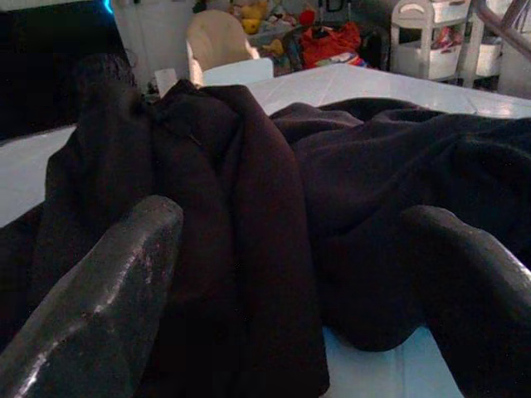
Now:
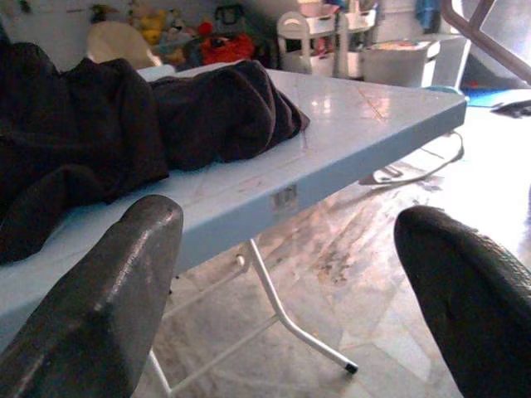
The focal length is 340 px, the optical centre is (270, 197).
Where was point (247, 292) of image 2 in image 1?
hidden
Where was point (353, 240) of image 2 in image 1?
hidden
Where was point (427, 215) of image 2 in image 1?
on the gripper
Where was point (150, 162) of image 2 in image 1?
[290, 374]
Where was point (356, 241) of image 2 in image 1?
hidden
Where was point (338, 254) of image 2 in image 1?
hidden
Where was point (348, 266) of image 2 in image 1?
hidden
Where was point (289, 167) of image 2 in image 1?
out of view
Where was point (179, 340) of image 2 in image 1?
hidden
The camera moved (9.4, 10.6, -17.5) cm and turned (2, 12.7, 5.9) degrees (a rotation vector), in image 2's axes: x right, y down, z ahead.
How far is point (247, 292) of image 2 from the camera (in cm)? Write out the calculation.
Same point in image 1: hidden, so can't triangulate
Depth by eye ≈ 113.6 cm
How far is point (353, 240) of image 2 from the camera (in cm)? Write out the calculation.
Same point in image 1: hidden, so can't triangulate
Depth by eye ≈ 130.7 cm
